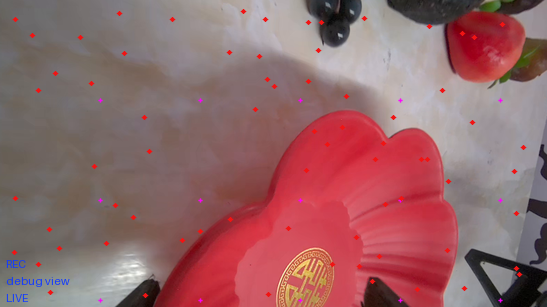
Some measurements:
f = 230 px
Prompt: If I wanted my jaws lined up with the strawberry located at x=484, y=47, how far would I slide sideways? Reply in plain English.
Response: Should be 221 mm right.

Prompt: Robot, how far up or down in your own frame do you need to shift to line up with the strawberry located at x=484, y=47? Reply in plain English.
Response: Roughly 81 mm up.

